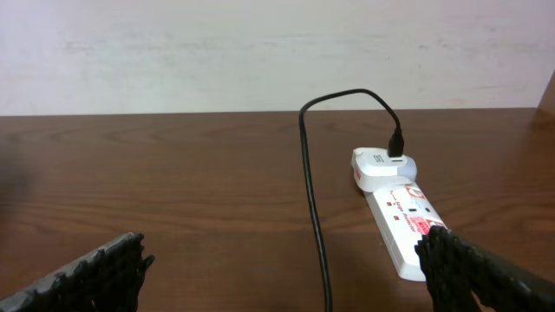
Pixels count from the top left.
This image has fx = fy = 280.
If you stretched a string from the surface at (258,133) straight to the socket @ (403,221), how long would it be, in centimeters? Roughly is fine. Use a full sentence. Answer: The 3D distance between the surface at (258,133) and the socket @ (403,221) comes to 31 cm.
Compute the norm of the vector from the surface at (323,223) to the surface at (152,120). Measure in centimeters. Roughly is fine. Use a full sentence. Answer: In the real scene, the surface at (323,223) and the surface at (152,120) are separated by 45 cm, point to point.
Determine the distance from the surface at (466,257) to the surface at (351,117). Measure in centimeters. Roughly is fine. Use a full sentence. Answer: The vector from the surface at (466,257) to the surface at (351,117) has a length of 52 cm.
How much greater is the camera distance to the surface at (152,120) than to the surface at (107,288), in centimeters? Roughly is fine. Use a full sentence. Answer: The depth of the surface at (152,120) minus the depth of the surface at (107,288) comes out to 52 cm.
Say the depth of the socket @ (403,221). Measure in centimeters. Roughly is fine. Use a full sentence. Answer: The camera sees the socket @ (403,221) at a depth of 29 cm.
